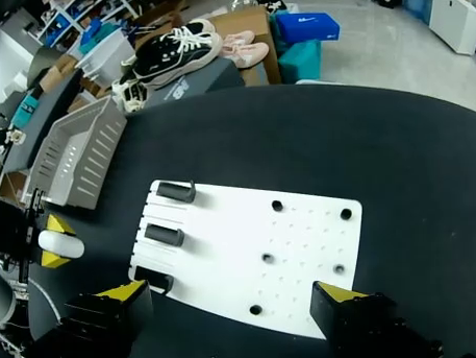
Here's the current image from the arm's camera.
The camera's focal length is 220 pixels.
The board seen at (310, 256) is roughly 15.9 cm across.
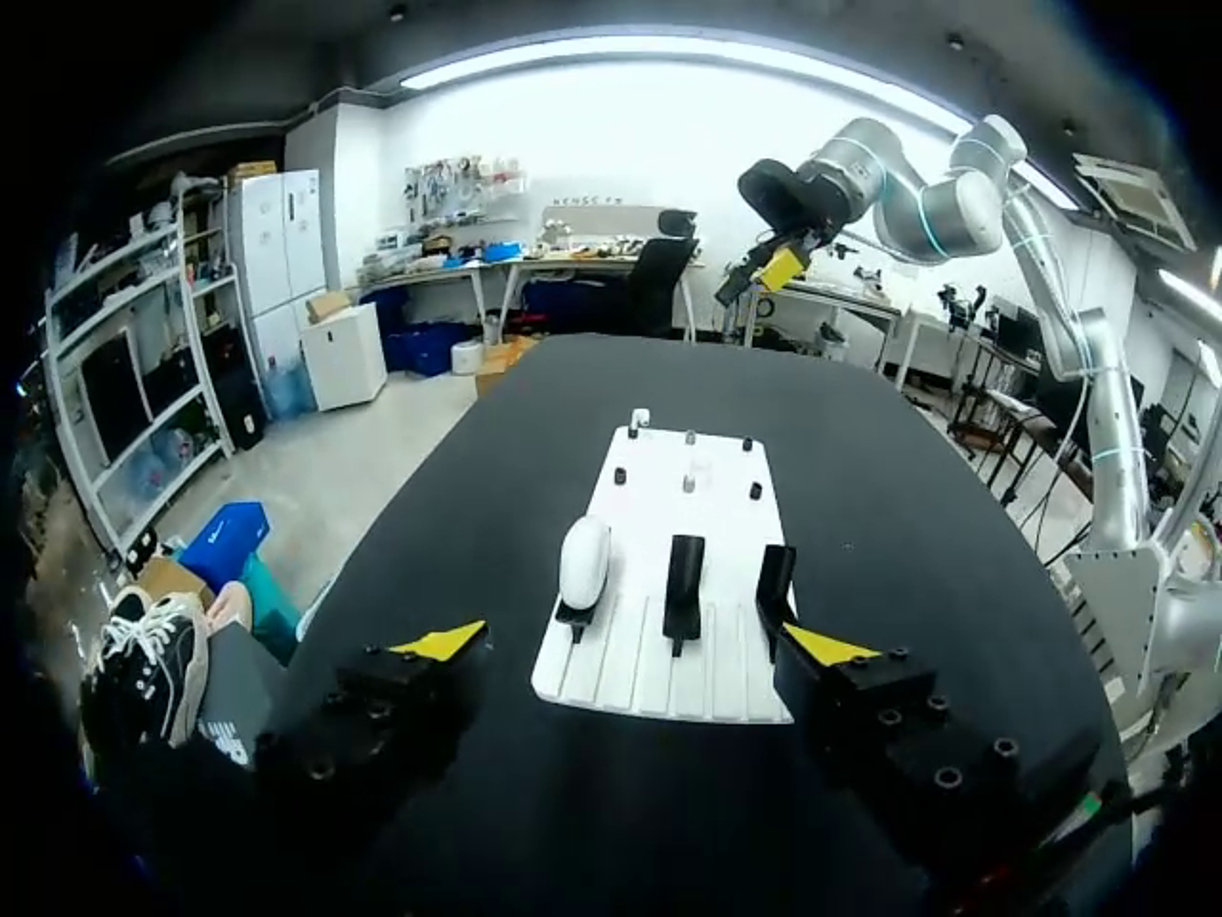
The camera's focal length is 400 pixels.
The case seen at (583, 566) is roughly 2.7 cm across.
